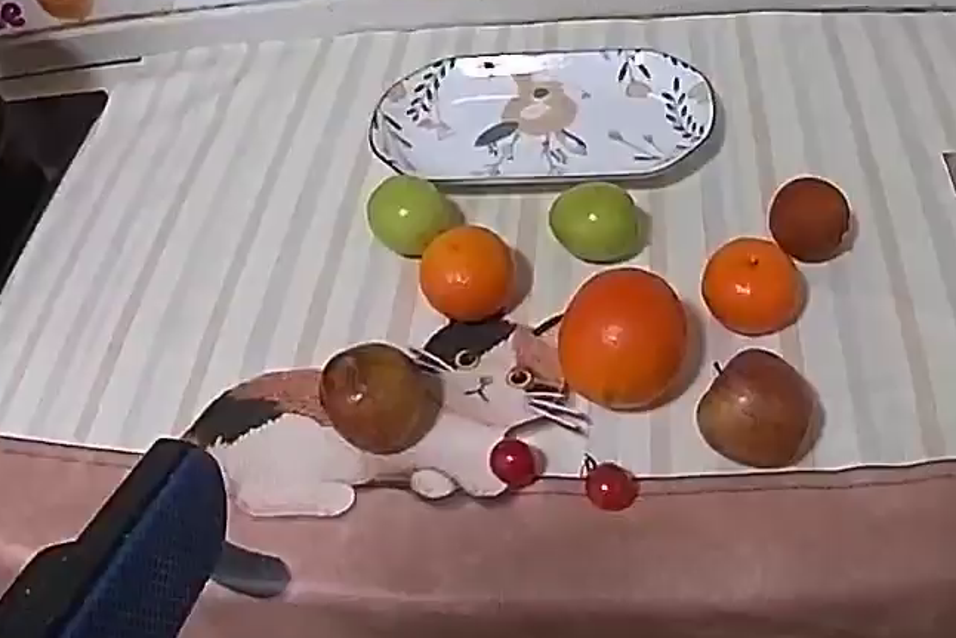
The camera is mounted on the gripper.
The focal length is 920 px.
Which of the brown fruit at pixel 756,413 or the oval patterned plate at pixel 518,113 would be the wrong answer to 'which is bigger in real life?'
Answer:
The brown fruit
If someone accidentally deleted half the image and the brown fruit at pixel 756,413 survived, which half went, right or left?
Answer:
Left
